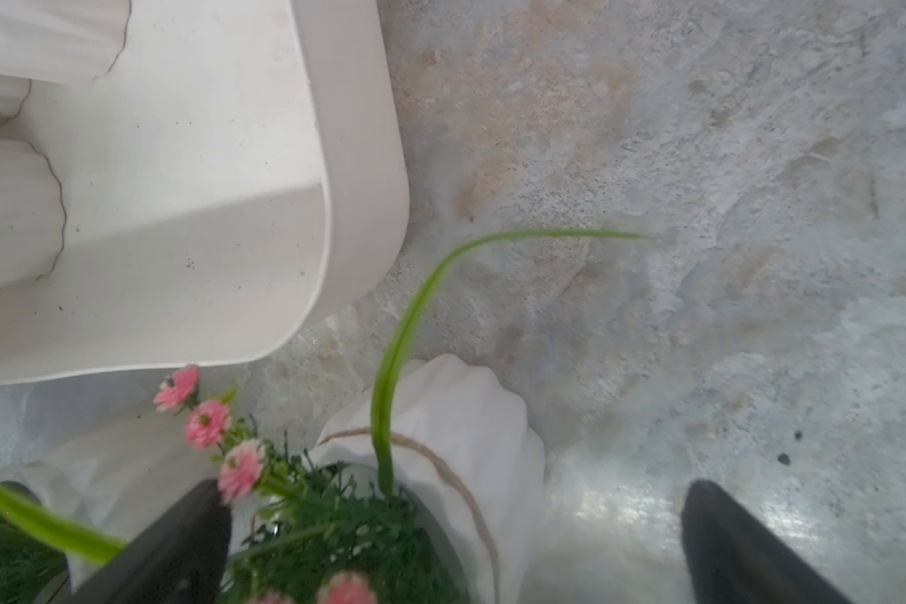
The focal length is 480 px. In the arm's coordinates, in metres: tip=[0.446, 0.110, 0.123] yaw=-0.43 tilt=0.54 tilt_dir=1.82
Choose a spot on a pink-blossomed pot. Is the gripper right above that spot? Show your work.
Pink-blossomed pot: pixel (466, 443)
Where the gripper would land: (562, 348)
Offset right in the image ≈ -0.022 m
Offset up in the image ≈ -0.019 m
Image right, in the arm's axes = (cos(yaw), sin(yaw)) = (cos(-0.43), sin(-0.43)) = (0.909, -0.417)
Image up, in the arm's axes = (-sin(yaw), cos(yaw)) = (0.417, 0.909)
Move = offset right × image right + offset up × image up = -0.022 × (0.909, -0.417) + (-0.019) × (0.417, 0.909) = (-0.028, -0.008) m
Goal = tip + move = (0.446, 0.110) + (-0.028, -0.008) = (0.418, 0.102) m
Length of the move = √((-0.028)² + (-0.008)²) = 0.029 m
Lined up (within 0.02 m)? 0.029 ≥ 0.02, so no
